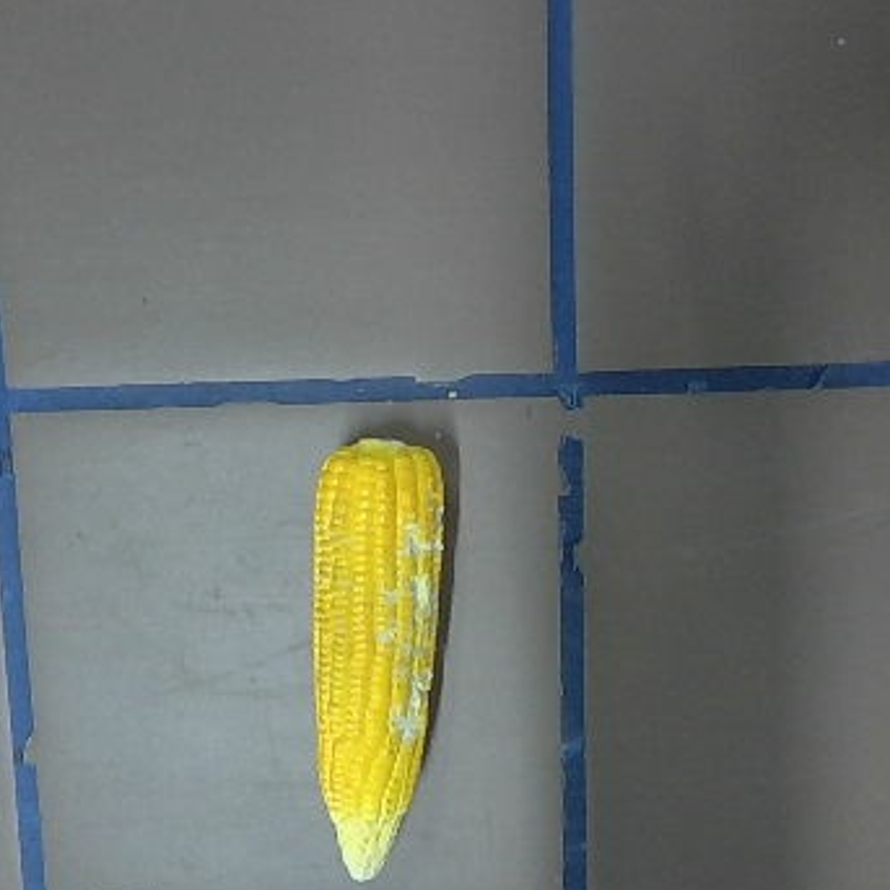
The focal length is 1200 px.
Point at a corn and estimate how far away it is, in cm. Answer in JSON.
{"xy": [380, 486], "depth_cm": 46.0}
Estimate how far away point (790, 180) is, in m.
0.475
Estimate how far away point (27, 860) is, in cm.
53.4
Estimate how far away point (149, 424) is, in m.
0.500
